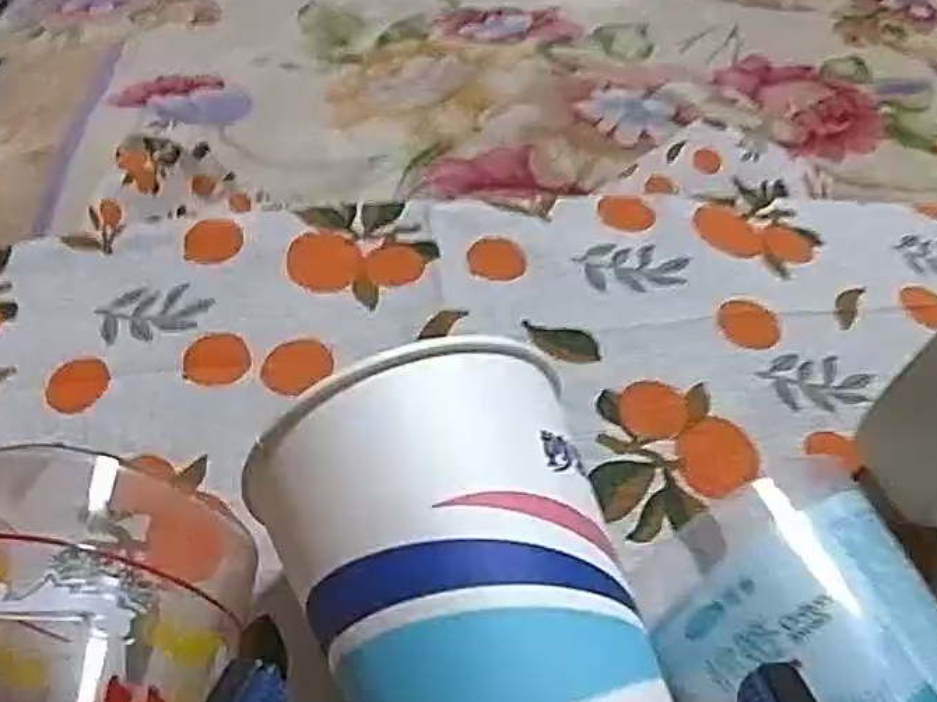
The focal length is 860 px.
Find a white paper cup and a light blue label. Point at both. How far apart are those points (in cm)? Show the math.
White paper cup: pixel (424, 506), depth ≈ 14.0 cm
Light blue label: pixel (837, 602), depth ≈ 14.2 cm
Offset across the image ≈ 7.3 cm
Depth offset = 14.2 - 14.0 = 0.2 cm
Total distance = √(offset across the image² + depth offset²) = √(7.3² + 0.2²) = 7.3 cm
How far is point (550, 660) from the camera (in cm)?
13.2
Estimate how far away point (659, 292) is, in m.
0.26
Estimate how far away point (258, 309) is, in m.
0.25
